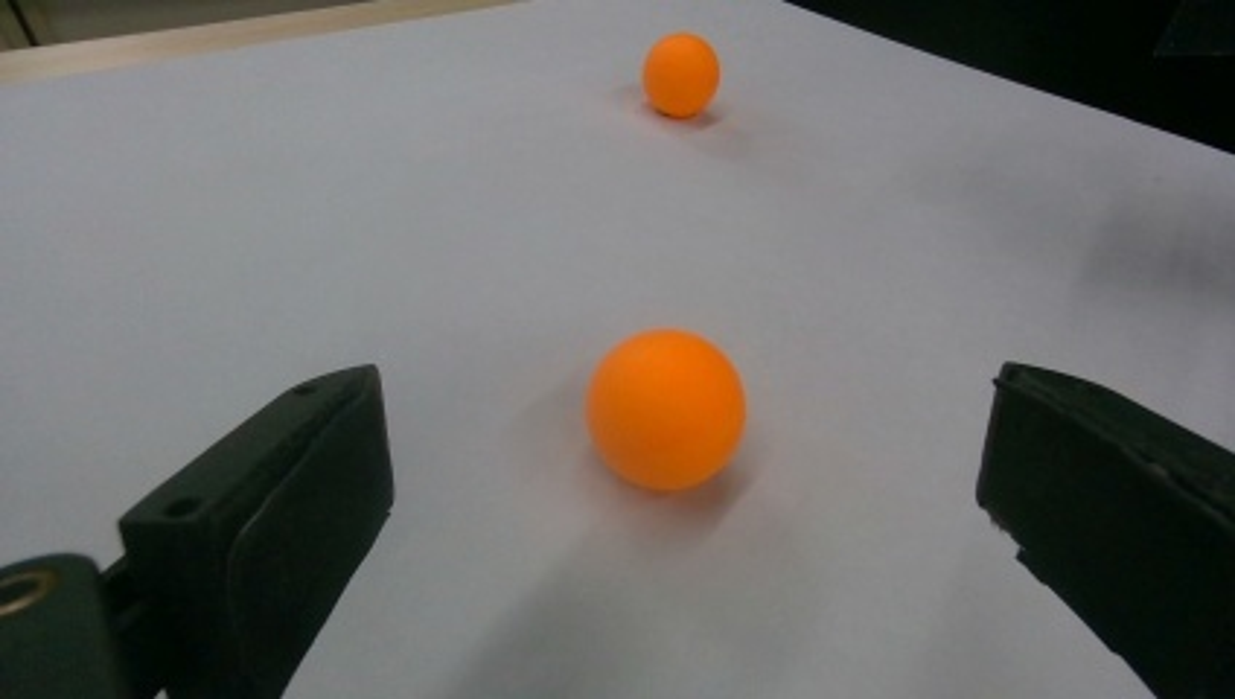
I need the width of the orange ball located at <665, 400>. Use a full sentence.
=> The orange ball located at <665, 400> is roughly 37 mm across.
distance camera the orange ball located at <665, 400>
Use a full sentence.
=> The orange ball located at <665, 400> sits 144 mm from the camera.
